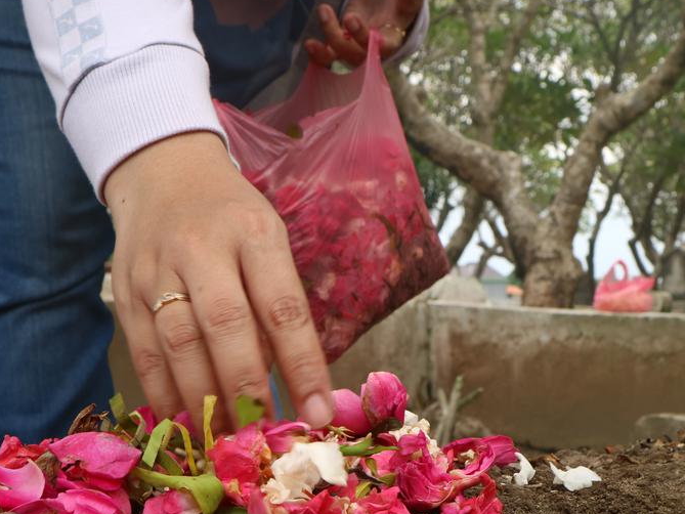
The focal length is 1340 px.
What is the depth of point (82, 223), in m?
1.127
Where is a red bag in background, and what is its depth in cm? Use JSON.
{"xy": [343, 196], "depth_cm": 111.3}
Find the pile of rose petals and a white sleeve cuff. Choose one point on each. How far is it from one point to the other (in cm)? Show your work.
Pile of rose petals: at (243, 486), depth ~ 80.0 cm
White sleeve cuff: at (137, 106), depth ~ 79.2 cm
Offset in the image plane ~ 23.3 cm
Depth offset = 80.0 - 79.2 = 0.8 cm
Straight-line distance = sqrt(offset in the image plane**2 + depth offset**2) = sqrt(23.3**2 + 0.8**2) = 23.3 cm
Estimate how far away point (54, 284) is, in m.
1.134
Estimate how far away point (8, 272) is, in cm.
111.9
